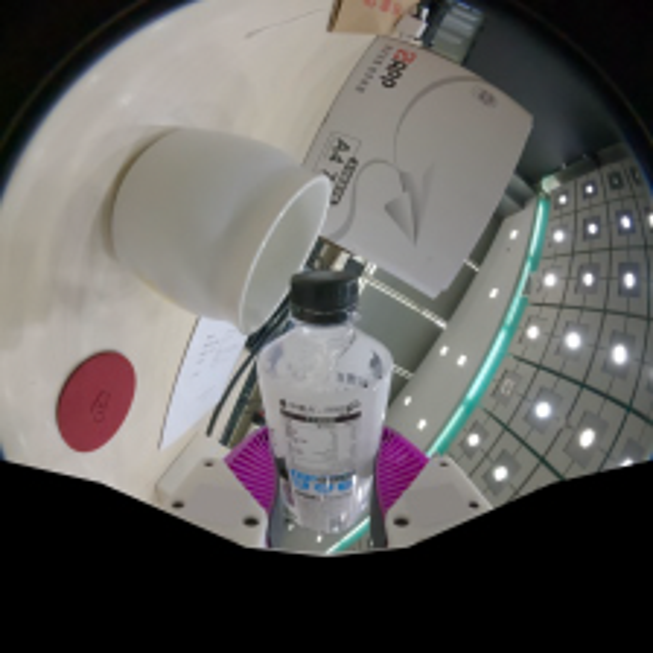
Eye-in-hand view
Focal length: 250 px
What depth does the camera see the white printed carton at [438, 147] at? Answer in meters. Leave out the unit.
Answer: 0.203
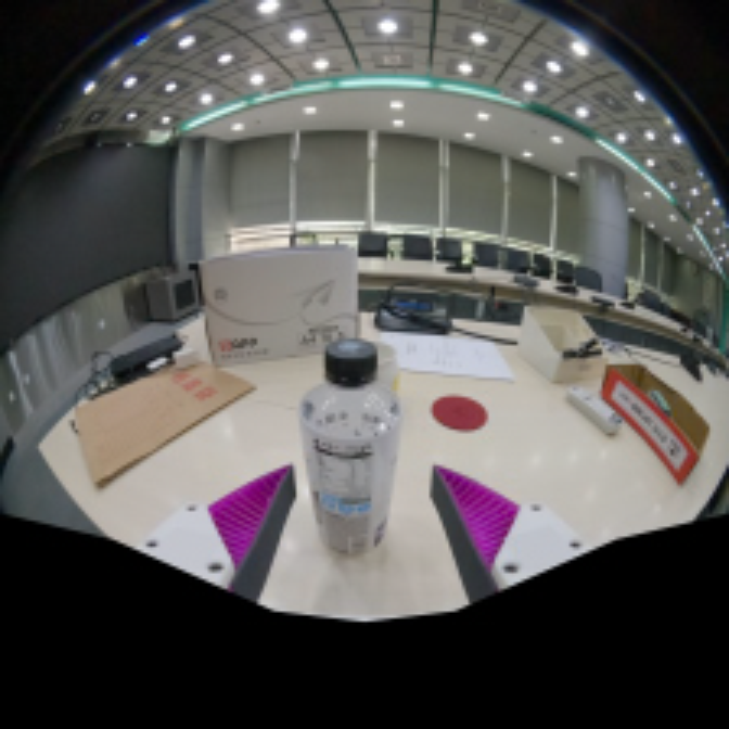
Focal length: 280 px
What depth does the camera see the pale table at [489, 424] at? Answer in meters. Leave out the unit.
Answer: 0.396
